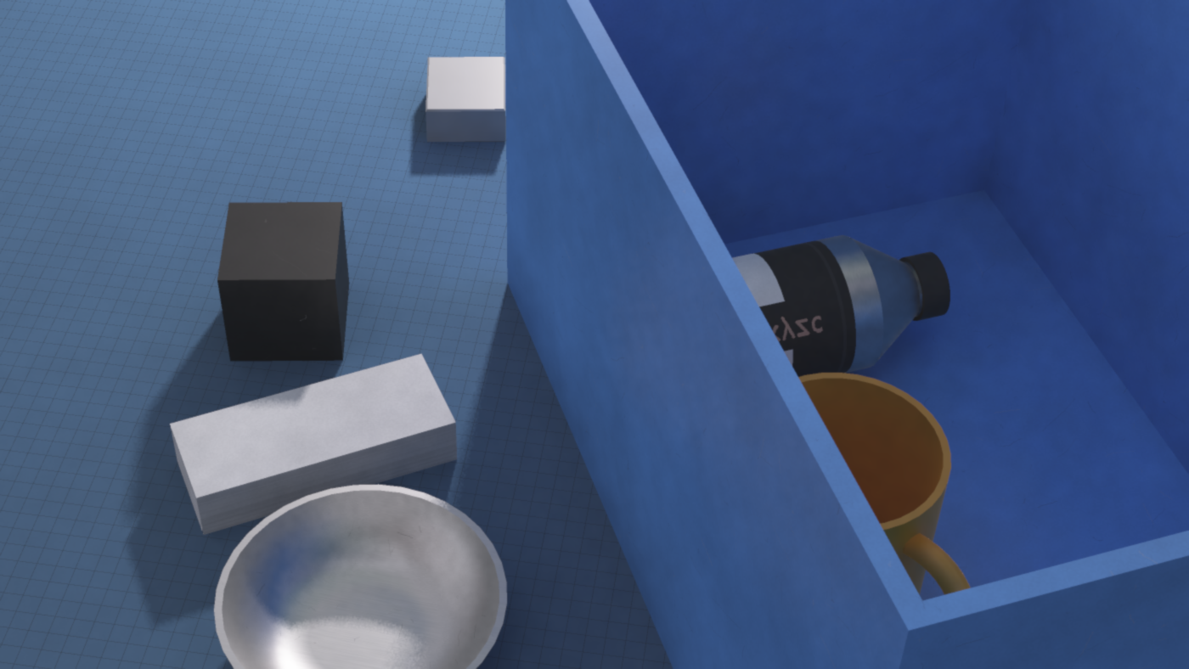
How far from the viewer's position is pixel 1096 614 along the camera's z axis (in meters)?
0.524

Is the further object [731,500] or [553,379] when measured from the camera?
[553,379]

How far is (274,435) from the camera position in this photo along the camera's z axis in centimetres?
80.0

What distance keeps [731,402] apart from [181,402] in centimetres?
33.3

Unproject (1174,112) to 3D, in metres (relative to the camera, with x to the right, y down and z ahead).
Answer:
(0.241, -0.092, 0.779)

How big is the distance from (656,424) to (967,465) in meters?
0.194

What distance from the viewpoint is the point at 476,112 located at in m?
0.964

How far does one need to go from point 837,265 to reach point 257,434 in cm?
26.3

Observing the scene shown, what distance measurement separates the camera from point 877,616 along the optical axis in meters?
0.518

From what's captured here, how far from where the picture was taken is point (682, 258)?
0.623 m

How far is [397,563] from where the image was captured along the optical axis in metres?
0.776

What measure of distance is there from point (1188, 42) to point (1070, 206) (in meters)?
0.134

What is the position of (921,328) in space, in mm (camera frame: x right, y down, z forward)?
(155, -3, 886)

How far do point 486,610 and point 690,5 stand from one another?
0.275 metres

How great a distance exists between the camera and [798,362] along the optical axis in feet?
2.695

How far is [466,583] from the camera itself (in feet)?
2.498

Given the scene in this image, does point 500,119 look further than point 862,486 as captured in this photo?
Yes

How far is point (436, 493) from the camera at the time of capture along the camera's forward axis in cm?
81.1

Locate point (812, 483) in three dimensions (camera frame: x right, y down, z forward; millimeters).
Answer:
(64, 44, 546)

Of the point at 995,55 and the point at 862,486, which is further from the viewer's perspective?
the point at 995,55

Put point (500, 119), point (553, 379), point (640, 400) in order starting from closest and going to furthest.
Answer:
point (640, 400), point (553, 379), point (500, 119)

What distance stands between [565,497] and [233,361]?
6.79 inches

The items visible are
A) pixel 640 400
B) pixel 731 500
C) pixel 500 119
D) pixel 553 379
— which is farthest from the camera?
pixel 500 119
